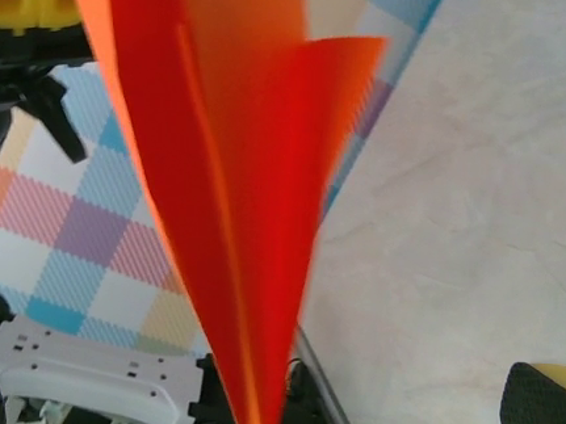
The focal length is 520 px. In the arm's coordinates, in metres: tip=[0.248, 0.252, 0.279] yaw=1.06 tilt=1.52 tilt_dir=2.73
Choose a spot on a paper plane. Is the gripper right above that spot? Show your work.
Paper plane: pixel (210, 143)
Spot straight below the gripper: (251, 391)
Offset right in the image ≈ 0.032 m (as if seen from straight overhead; perspective puts the point's pixel left of the landing spot)
Offset up in the image ≈ 0.019 m
Image right, in the arm's axes = (cos(yaw), sin(yaw)) = (cos(1.06), sin(1.06)) = (0.489, 0.872)
Image up, in the arm's axes = (-sin(yaw), cos(yaw)) = (-0.872, 0.489)
Move = offset right × image right + offset up × image up = 0.032 × (0.489, 0.872) + 0.019 × (-0.872, 0.489) = (-0.001, 0.037) m
New position = tip + move = (0.248, 0.252) + (-0.001, 0.037) = (0.247, 0.289) m
Distance to move = √((-0.001)² + 0.037²) = 0.037 m
Lined up (within 0.02 m)? 0.037 ≥ 0.02, so no
